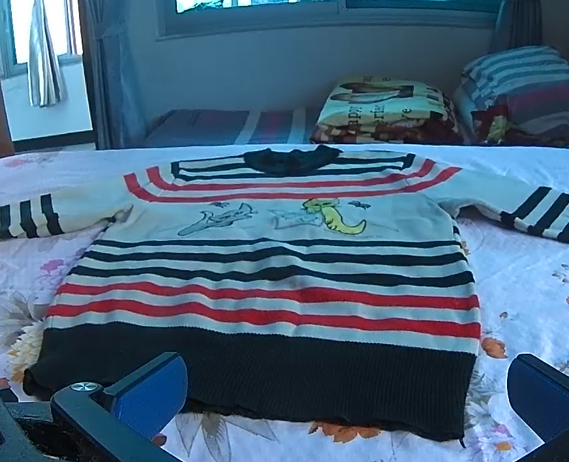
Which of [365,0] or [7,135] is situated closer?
[365,0]

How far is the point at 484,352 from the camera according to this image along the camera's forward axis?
1.265 ft

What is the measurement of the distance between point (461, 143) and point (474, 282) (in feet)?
3.945

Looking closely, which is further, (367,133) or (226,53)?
(226,53)

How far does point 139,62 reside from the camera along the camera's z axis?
2.137 metres

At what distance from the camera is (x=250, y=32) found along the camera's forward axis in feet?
6.766

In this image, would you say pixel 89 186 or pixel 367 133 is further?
pixel 367 133

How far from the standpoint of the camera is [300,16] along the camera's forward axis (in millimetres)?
2047

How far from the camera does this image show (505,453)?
11.31 inches

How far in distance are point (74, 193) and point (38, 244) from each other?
144 mm

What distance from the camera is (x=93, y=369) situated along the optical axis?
388mm

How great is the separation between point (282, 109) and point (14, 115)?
2775 millimetres

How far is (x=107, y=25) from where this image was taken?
6.383 feet

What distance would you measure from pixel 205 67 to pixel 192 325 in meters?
1.915

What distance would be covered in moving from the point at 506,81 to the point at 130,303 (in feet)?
5.174

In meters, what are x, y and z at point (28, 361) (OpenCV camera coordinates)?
(-0.251, 0.122, 0.411)

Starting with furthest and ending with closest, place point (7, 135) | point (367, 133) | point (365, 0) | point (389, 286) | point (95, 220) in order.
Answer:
point (7, 135), point (365, 0), point (367, 133), point (95, 220), point (389, 286)

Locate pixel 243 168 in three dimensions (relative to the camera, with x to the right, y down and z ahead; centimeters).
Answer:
(-6.8, -10.0, 77.7)

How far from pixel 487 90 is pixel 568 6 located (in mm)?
741

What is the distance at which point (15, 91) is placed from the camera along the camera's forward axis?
3560 millimetres

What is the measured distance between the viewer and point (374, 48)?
2040mm

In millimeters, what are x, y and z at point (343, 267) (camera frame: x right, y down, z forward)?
(62, 39, 508)

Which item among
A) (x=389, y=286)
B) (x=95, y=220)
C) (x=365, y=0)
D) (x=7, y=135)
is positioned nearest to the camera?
(x=389, y=286)
